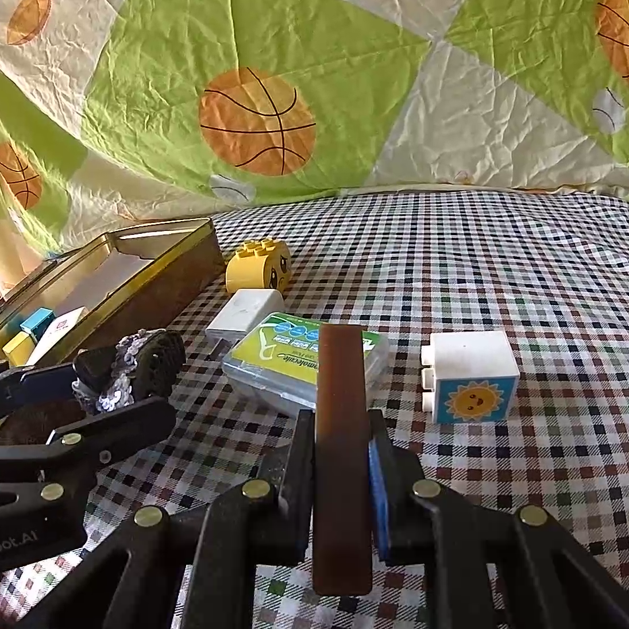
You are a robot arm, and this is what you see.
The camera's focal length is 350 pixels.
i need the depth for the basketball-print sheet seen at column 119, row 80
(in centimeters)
Looking through the camera, the basketball-print sheet seen at column 119, row 80 is about 34.2 centimeters away.
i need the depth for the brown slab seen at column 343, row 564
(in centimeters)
Looking through the camera, the brown slab seen at column 343, row 564 is about 7.8 centimeters away.
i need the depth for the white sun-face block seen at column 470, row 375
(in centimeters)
Looking through the camera, the white sun-face block seen at column 470, row 375 is about 14.0 centimeters away.
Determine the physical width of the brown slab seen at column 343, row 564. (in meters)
Side to side, the width of the brown slab seen at column 343, row 564 is about 0.015 meters.
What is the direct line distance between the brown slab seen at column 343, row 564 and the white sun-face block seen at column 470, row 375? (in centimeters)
Measured in 3D, the distance from the brown slab seen at column 343, row 564 to the white sun-face block seen at column 470, row 375 is 9.3 centimeters.
